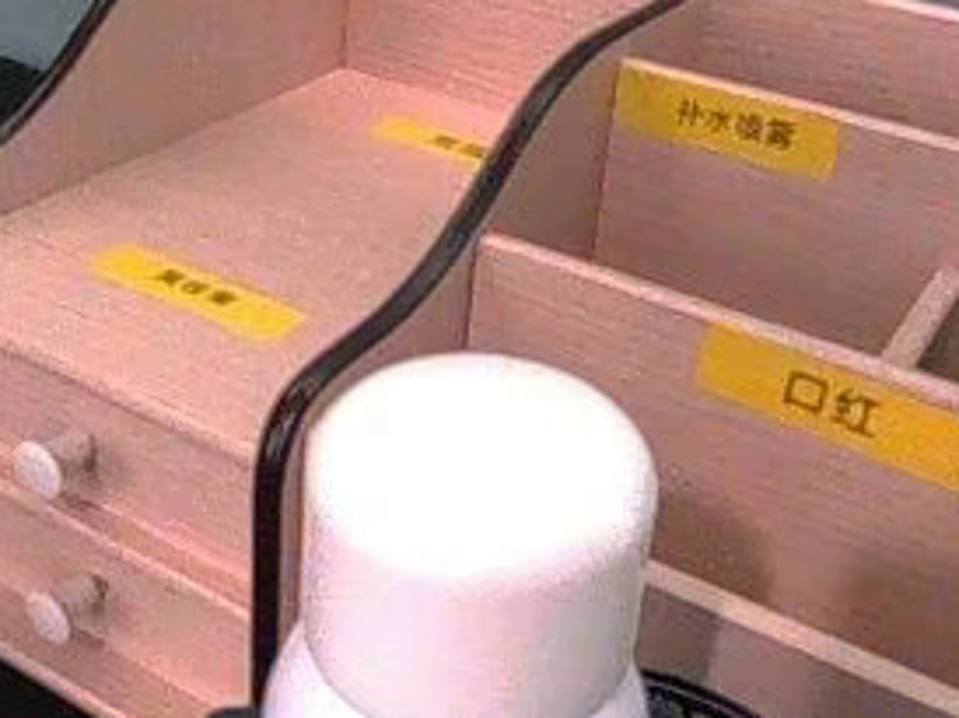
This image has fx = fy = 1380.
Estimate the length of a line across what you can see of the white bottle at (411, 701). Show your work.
True size: about 3.8 cm
Endpoints: (268, 698), (642, 708)
Size in the image = sqrt((642 - 268)^2 + (708 - 698)^2) = 374 px
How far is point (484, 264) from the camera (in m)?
0.27
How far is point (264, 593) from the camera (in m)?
0.25
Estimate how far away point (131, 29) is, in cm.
32.8
